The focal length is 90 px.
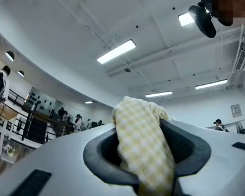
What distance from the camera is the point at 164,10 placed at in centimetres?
149.7

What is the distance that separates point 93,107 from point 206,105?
332.08 inches

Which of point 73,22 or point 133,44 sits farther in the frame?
point 73,22

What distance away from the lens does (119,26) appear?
7.963ft

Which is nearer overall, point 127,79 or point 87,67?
point 87,67

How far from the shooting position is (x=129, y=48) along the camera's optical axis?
1998 millimetres

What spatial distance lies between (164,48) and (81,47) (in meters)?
3.578

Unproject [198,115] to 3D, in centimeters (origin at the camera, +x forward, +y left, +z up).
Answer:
(397.3, -419.9, -121.4)

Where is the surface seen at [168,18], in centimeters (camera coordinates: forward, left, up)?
(165.9, -122.4, 226.5)

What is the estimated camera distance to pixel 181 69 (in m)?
3.200

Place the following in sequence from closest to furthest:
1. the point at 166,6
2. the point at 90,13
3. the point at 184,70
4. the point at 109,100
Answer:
1. the point at 166,6
2. the point at 90,13
3. the point at 184,70
4. the point at 109,100

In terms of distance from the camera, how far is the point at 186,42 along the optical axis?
206.7 centimetres

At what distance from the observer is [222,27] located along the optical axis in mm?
1013

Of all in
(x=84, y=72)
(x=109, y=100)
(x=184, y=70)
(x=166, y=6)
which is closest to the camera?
(x=166, y=6)

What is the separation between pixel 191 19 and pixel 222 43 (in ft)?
6.409

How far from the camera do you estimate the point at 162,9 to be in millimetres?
1506

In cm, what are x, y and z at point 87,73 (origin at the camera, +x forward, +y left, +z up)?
(402.0, 166.2, 106.6)

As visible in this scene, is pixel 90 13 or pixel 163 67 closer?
pixel 90 13

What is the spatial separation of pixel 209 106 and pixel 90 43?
22.706 feet

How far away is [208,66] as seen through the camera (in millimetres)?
2517

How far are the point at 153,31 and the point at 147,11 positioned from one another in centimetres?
67.4

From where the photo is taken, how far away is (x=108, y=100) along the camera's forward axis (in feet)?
15.741

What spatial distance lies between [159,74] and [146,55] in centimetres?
123.2
